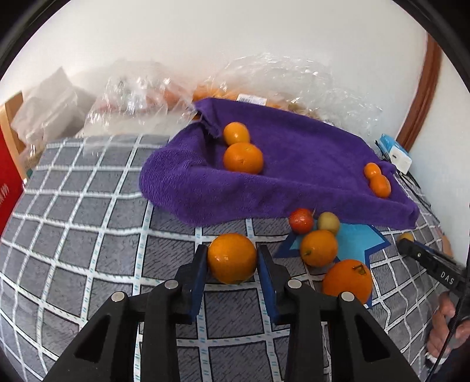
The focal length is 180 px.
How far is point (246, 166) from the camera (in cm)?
16.6
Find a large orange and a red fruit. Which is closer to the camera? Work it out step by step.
Large orange: pixel (232, 260), depth ≈ 10.2 cm
Red fruit: pixel (301, 221), depth ≈ 14.4 cm
Compare the depths: 10.2 < 14.4
Closer: large orange
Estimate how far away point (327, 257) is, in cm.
12.2
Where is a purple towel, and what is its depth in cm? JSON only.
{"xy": [308, 164], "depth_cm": 22.9}
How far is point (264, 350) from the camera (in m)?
0.086
